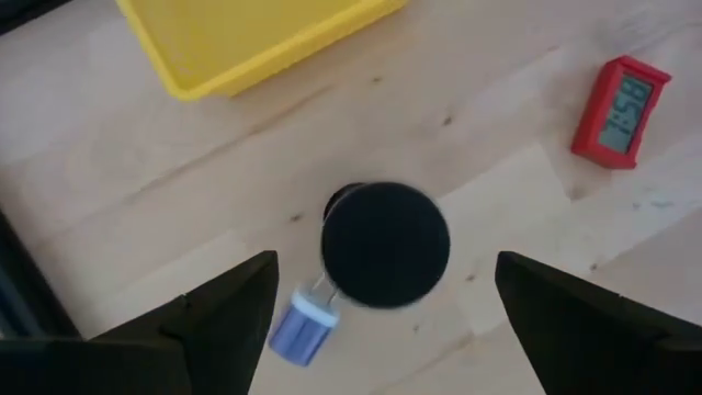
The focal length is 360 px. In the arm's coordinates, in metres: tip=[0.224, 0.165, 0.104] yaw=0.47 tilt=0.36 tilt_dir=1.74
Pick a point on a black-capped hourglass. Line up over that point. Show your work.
Black-capped hourglass: pixel (383, 244)
Going straight down, the gripper lands at: (382, 259)
Offset right in the image ≈ 0.000 m
Offset up in the image ≈ 0.005 m
Image right, in the arm's axes = (cos(yaw), sin(yaw)) = (cos(0.47), sin(0.47)) = (0.892, 0.453)
Image up, in the arm's axes = (-sin(yaw), cos(yaw)) = (-0.453, 0.892)
Move = offset right × image right + offset up × image up = 0.000 × (0.892, 0.453) + 0.005 × (-0.453, 0.892) = (-0.002, 0.004) m
New position = tip + move = (0.224, 0.165) + (-0.002, 0.004) = (0.222, 0.169) m
Length of the move = √((-0.002)² + 0.004²) = 0.004 m
Lined up to begin with (within 0.02 m)? 0.004 < 0.02, so yes
